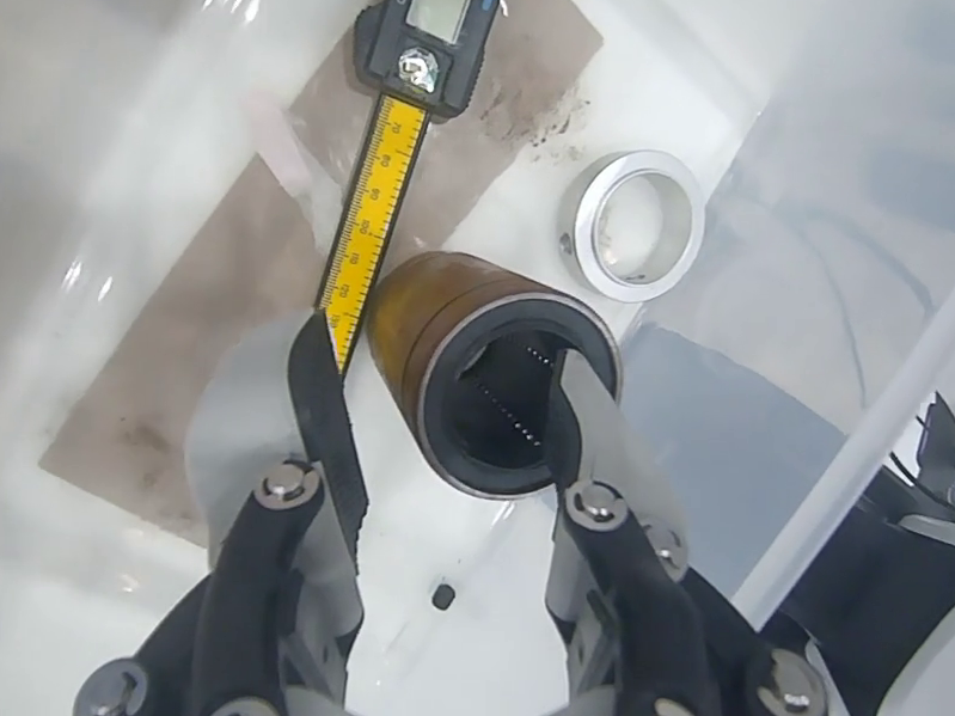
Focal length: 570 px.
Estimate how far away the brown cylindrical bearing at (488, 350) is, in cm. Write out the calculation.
Physical size ≈ 4.3 cm
Endpoints: (417, 442), (541, 284)
Size in pixels = sqrt((541 - 417)^2 + (442 - 284)^2) = 201 px
Depth = focal length * physical size / size in pixels = 570 * 4.3 / 201 = 12.2 cm
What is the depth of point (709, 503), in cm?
15.6
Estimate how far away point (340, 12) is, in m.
0.162
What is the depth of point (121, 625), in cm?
19.6
